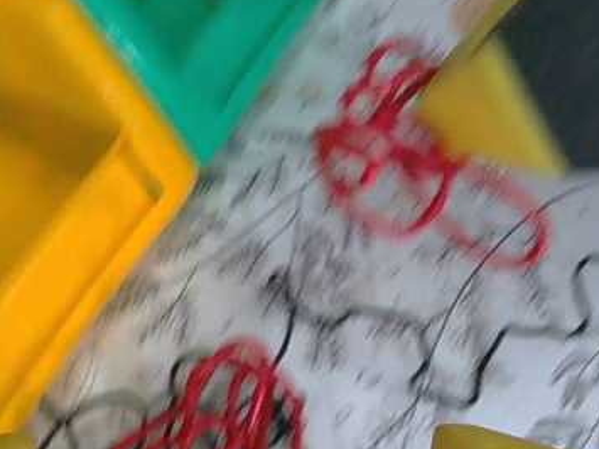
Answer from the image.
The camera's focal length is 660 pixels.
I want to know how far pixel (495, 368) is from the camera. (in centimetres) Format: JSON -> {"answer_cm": 21.7}
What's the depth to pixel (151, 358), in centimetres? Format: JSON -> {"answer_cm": 19.9}
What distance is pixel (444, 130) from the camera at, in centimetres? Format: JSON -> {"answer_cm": 16.9}
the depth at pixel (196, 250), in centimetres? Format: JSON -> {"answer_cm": 21.7}
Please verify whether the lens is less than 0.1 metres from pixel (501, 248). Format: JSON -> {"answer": false}
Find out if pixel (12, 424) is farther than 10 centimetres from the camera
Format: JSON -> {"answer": true}
